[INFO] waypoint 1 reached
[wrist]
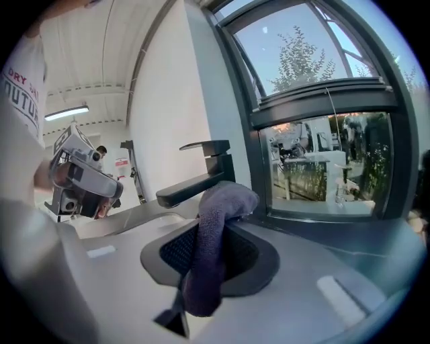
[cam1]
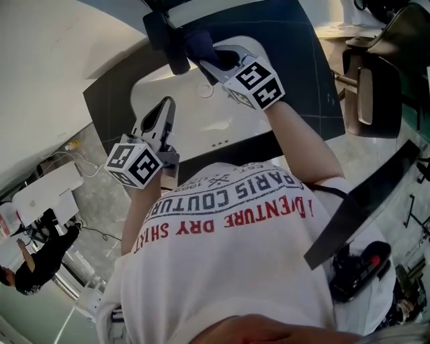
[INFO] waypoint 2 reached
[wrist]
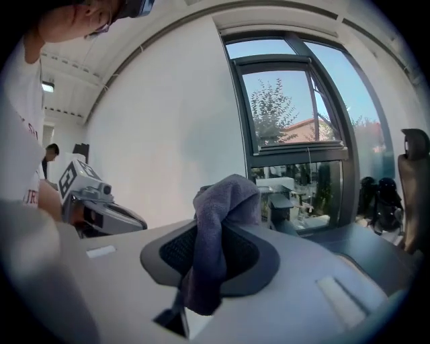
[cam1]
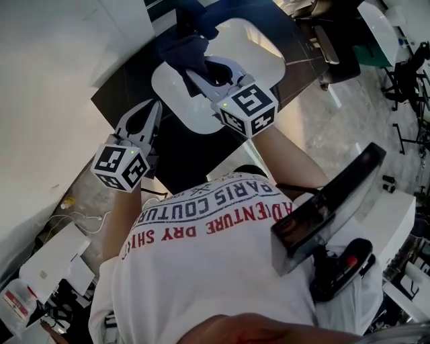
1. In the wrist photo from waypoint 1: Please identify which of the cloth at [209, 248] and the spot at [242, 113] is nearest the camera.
The cloth at [209, 248].
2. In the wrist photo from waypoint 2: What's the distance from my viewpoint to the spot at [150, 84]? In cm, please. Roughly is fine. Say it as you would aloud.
Fifty-six centimetres.
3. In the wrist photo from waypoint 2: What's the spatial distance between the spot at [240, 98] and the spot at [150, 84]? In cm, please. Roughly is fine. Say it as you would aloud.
Sixty-nine centimetres.
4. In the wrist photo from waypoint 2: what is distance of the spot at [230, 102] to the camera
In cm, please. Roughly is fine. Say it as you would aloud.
Thirty-six centimetres.
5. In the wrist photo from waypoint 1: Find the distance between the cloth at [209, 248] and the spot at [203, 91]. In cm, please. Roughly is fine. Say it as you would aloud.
Forty-one centimetres.
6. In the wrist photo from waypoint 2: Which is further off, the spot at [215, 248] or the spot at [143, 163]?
The spot at [143, 163].
